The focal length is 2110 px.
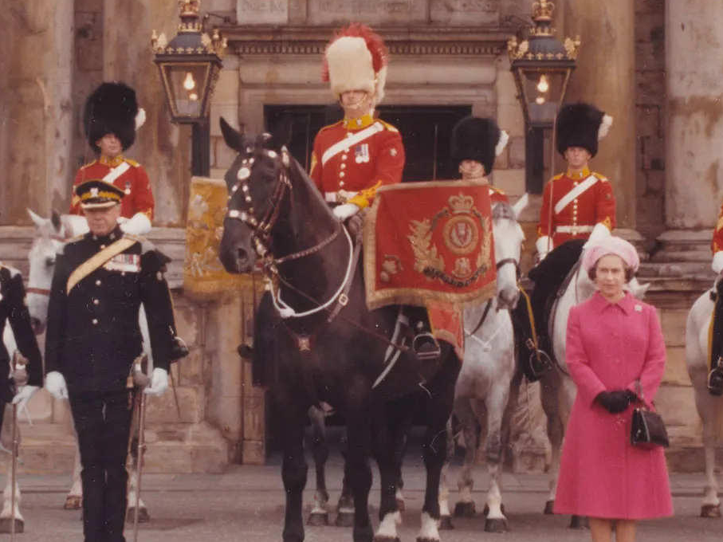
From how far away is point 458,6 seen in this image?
67.1 ft

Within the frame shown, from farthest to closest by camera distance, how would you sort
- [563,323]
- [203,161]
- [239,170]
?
[203,161], [563,323], [239,170]

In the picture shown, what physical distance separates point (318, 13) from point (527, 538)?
314 inches

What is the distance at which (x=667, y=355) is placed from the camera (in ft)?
64.1

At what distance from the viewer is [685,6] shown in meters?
19.9

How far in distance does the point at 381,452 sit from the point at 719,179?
8659 mm

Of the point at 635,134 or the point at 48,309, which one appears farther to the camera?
the point at 635,134

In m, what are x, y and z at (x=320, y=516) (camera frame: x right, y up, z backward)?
(-0.29, -1.72, -14.80)

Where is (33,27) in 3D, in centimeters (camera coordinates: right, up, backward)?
(-311, 231, -1996)

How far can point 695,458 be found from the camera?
63.0 feet

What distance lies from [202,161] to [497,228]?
3.99 meters

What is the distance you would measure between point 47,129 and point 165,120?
3.68 ft

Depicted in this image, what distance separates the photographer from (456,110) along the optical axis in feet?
68.6

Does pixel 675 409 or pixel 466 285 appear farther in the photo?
pixel 675 409

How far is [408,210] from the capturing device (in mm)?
11522

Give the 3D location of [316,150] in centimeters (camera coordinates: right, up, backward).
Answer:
(-26, 70, -1225)

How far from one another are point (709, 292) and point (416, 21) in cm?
609

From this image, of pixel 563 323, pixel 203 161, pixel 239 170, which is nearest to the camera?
pixel 239 170

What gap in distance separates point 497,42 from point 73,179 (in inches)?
169

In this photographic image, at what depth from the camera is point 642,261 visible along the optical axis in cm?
2005

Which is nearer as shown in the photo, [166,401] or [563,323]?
[563,323]

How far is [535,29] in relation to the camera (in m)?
18.0

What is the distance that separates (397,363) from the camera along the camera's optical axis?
11662mm
